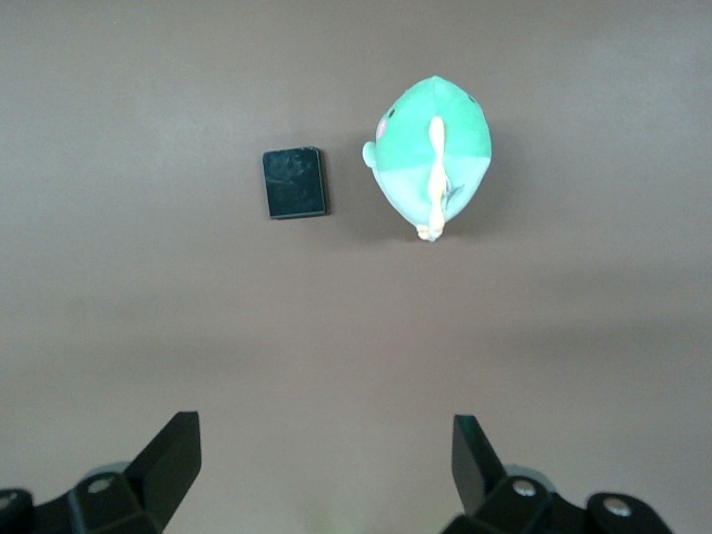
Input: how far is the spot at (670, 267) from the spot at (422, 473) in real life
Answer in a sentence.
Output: Going straight from the spot at (422, 473) to the spot at (670, 267) covers 419 millimetres.
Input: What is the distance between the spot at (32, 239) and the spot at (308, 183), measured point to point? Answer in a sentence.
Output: distance from the spot at (32, 239) to the spot at (308, 183) is roughly 408 millimetres
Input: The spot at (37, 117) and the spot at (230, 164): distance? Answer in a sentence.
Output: Measured point to point, the spot at (37, 117) and the spot at (230, 164) are 272 millimetres apart.
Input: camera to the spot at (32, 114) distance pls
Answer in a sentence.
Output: Looking through the camera, the spot at (32, 114) is about 567 millimetres away.
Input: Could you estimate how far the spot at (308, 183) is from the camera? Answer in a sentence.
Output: From the lens, the spot at (308, 183) is about 533 millimetres away.
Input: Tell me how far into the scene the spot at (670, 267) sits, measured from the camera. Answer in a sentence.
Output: In camera coordinates, the spot at (670, 267) has a depth of 518 millimetres.
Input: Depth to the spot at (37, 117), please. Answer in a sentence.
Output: Measured from the camera, the spot at (37, 117) is 567 millimetres away.
